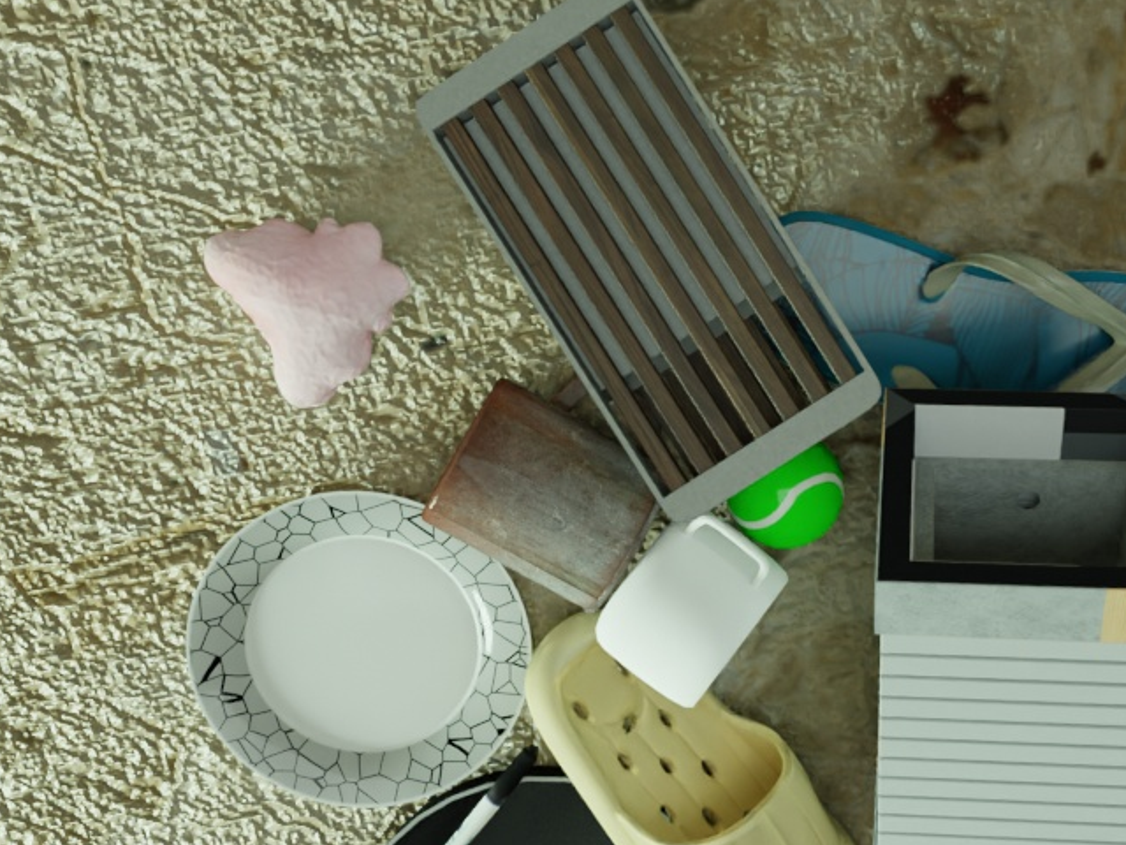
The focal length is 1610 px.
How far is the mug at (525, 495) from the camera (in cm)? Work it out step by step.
Opposite edges: (459, 444), (640, 550)
Actual size ≈ 11.2 cm
Size in pixels = √((640 − 459)² + (550 − 444)²) = 210 px
Distance = focal length × actual size ÷ size in pixels = 1610 × 11.2 ÷ 210 = 85.9 cm
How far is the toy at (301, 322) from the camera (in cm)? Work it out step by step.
Opposite edges: (222, 231), (325, 404)
Actual size ≈ 10.4 cm
Size in pixels = √((325 − 222)² + (404 − 231)²) = 201 px
Distance = focal length × actual size ÷ size in pixels = 1610 × 10.4 ÷ 201 = 83.3 cm
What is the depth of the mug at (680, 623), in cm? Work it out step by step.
Opposite edges: (741, 533), (633, 676)
Actual size ≈ 9.5 cm
Size in pixels = √((741 − 633)² + (676 − 533)²) = 179 px
Distance = focal length × actual size ÷ size in pixels = 1610 × 9.5 ÷ 179 = 85.4 cm
